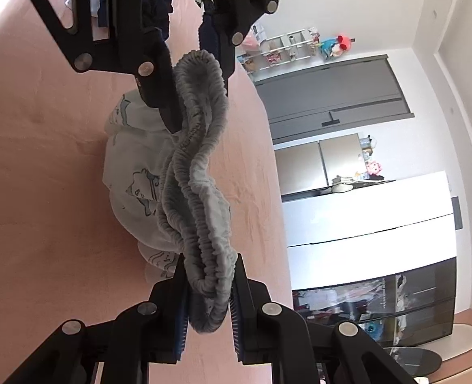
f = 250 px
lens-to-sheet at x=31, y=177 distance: 0.6ft.
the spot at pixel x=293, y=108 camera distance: 8.7ft.
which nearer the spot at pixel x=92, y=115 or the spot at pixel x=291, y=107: The spot at pixel x=92, y=115.
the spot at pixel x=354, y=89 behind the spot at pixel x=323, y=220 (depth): 1.7ft.
